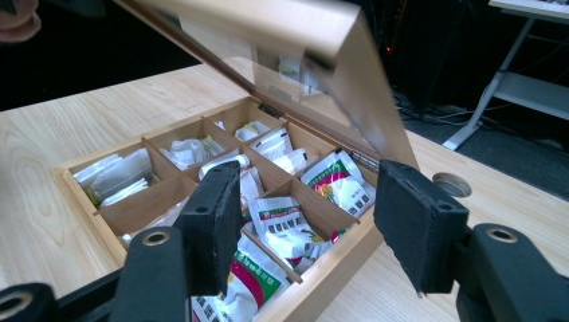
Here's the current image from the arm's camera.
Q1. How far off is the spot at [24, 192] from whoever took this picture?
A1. roughly 32.2 cm

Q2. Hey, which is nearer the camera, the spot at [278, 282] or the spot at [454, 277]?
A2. the spot at [454, 277]

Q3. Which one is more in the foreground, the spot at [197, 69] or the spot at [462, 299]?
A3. the spot at [462, 299]

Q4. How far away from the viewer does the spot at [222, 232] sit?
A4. roughly 7.0 cm

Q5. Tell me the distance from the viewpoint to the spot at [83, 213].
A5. roughly 21.2 cm

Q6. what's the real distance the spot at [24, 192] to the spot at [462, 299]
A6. roughly 41.7 cm

